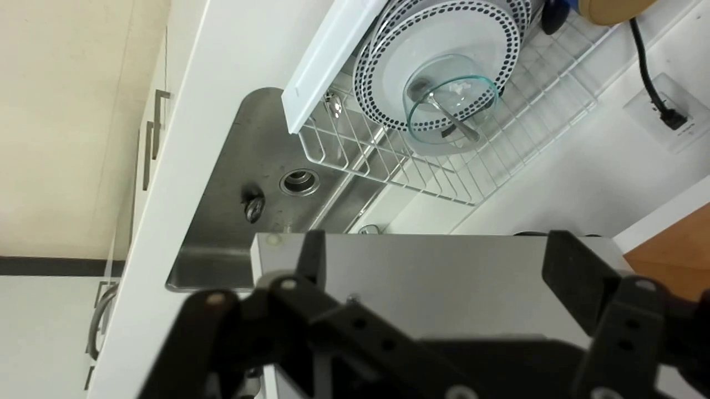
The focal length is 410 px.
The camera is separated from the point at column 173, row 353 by 88 mm.
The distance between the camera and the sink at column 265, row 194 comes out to 1168 mm.
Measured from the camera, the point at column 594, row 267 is 127 mm away.
